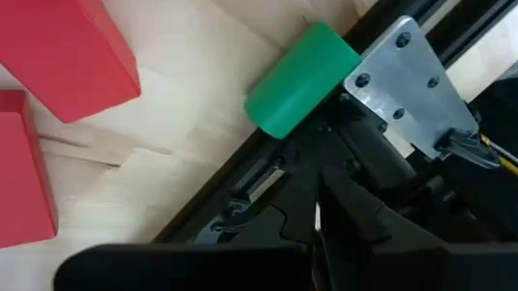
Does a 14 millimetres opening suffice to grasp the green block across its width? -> no
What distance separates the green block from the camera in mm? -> 161
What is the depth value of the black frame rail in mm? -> 201
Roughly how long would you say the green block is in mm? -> 61
